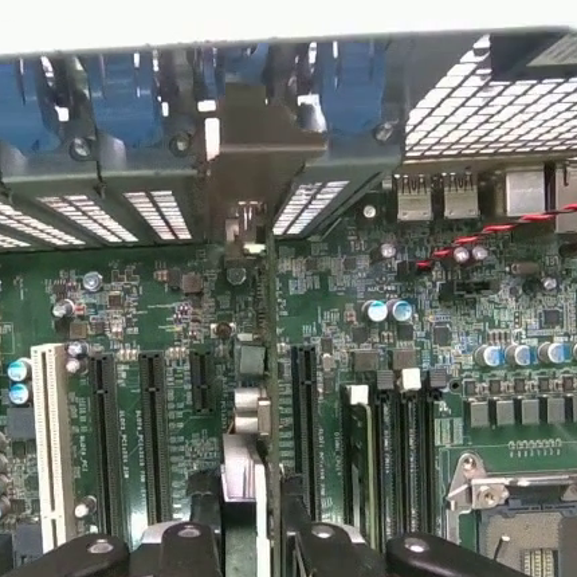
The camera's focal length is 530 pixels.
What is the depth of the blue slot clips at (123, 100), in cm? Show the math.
True size ≈ 1.1 cm
Edge pixels: (93, 105), (155, 95)
Size in the image = √((155 − 93)² + (105 − 95)²) = 63 px
Depth = focal length × true size ÷ size in the image = 530 × 1.1 ÷ 63 = 9.3 cm
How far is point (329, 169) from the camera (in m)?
0.112
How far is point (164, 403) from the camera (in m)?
0.217
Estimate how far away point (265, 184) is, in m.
0.125
